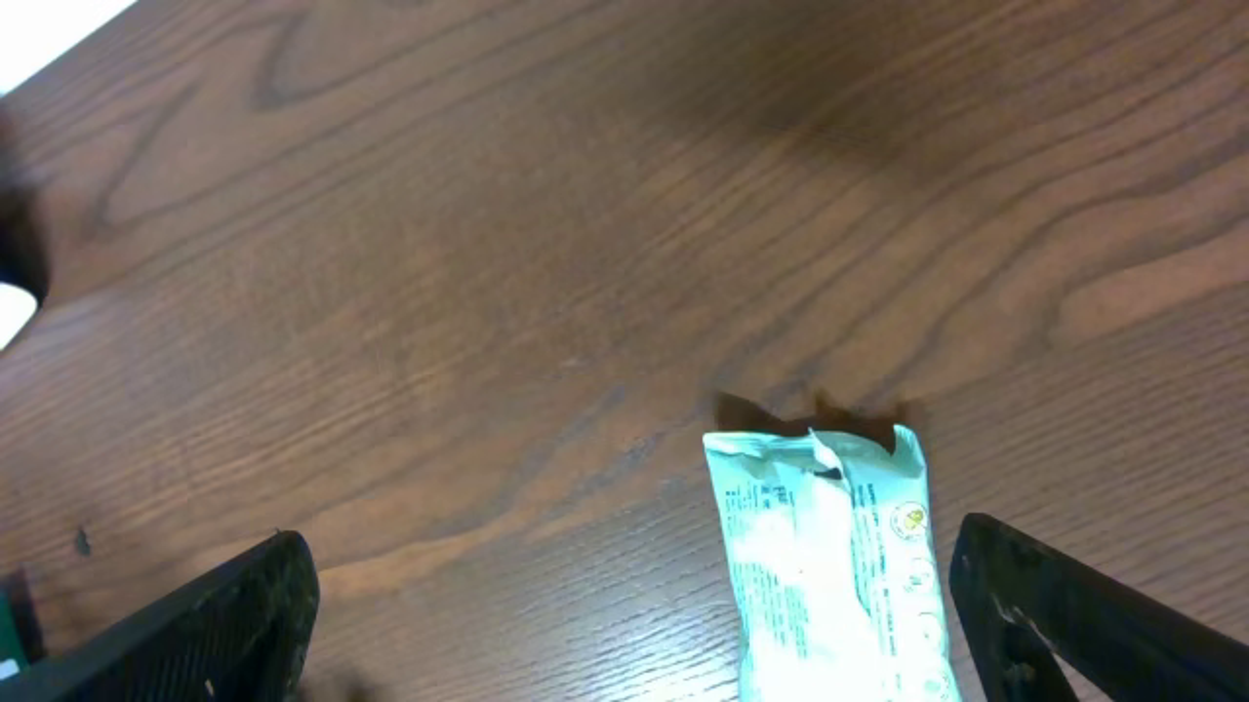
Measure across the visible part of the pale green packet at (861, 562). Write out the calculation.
True size ≈ 6.8 cm
Endpoints: (733, 581), (932, 553)
Size in pixels = sqrt((932 - 733)^2 + (581 - 553)^2) = 201 px
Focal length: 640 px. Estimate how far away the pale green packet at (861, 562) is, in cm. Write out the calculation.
Depth = focal length * true size / size in pixels = 640 * 6.8 / 201 = 21.7 cm
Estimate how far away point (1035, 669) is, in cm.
7.3
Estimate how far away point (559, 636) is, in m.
0.270
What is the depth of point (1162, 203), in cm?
21.6
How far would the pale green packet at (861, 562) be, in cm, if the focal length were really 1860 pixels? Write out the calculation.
Depth = focal length * true size / size in pixels = 1860 * 6.8 / 201 = 62.9 cm
